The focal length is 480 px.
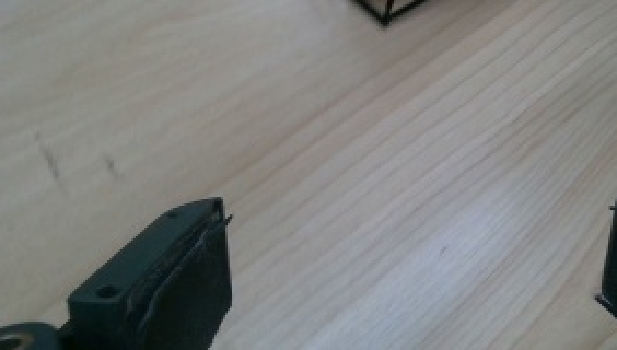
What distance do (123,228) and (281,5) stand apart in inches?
5.44

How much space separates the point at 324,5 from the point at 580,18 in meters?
0.130

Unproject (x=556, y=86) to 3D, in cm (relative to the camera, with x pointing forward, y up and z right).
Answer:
(20.6, 4.1, 11.3)

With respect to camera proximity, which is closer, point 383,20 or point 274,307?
point 274,307

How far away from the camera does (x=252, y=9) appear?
258 mm

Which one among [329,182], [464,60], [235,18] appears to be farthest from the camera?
[235,18]

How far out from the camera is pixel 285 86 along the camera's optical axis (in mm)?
228

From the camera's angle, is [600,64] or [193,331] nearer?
[193,331]

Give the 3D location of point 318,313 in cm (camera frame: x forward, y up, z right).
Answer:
(17.1, -5.0, 0.4)

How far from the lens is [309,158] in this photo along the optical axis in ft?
0.673

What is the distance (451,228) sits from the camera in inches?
7.05

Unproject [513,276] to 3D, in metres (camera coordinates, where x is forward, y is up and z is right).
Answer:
(0.166, -0.037, 0.075)

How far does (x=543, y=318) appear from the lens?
0.514ft

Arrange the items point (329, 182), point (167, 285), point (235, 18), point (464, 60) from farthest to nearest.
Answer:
point (235, 18)
point (464, 60)
point (329, 182)
point (167, 285)

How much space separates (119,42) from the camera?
25.8 centimetres

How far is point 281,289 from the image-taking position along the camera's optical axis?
17.7 centimetres

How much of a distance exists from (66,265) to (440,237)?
0.146m

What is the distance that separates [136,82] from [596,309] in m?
0.223

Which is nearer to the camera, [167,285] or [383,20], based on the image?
[167,285]

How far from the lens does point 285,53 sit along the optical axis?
9.40 inches

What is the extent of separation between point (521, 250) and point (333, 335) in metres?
0.077

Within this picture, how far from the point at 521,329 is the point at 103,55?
0.759 feet

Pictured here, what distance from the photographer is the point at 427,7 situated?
0.242 m
